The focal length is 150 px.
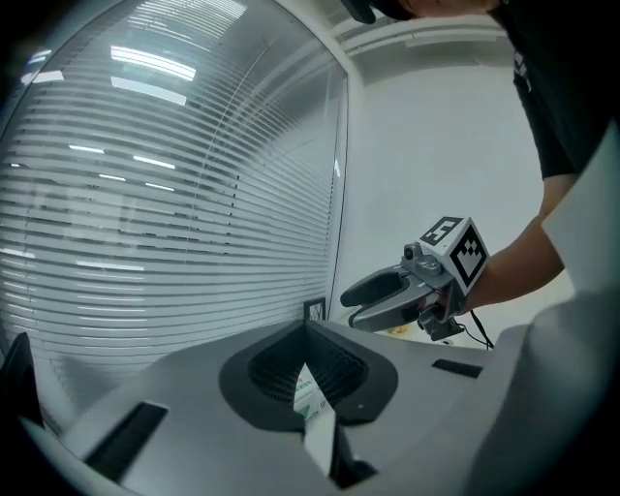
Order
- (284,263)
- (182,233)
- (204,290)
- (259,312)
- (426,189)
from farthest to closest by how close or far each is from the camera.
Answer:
(426,189) > (284,263) > (259,312) > (204,290) > (182,233)

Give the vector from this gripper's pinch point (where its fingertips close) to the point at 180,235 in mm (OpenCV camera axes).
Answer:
(-272, -78, 132)

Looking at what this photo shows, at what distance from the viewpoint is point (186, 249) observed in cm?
25.3

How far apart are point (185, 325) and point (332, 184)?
0.736 m

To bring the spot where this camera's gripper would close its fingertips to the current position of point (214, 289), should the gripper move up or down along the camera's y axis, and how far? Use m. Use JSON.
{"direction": "down", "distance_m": 0.044}

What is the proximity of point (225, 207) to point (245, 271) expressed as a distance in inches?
6.64

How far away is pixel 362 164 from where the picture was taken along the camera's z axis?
2.220ft

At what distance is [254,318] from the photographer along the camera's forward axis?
0.382 m

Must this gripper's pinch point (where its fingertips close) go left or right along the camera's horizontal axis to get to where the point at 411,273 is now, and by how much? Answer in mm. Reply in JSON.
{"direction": "right", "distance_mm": 137}

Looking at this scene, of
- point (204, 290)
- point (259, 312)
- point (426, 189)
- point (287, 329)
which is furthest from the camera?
point (426, 189)

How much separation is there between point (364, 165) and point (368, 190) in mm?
150

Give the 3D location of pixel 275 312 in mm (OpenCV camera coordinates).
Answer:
(-108, 206, 437)

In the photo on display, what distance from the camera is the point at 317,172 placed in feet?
1.821

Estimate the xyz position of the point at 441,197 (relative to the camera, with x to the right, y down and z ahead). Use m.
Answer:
(0.592, -0.229, 0.507)

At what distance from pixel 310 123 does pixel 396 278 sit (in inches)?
25.26

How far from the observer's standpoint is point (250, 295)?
372mm

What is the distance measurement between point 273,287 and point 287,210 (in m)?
0.244

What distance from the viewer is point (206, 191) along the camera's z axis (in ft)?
0.893

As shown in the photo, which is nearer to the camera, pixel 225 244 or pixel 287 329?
pixel 287 329

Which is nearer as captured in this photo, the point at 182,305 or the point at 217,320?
the point at 182,305

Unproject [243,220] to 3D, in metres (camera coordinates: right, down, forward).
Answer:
(-0.168, -0.070, 0.349)

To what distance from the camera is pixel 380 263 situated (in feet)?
1.974

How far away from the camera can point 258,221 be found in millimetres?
381

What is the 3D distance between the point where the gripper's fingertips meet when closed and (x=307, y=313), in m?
0.395

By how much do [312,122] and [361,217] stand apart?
473 mm

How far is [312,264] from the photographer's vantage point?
57.2 centimetres

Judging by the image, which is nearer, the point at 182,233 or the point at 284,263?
the point at 182,233
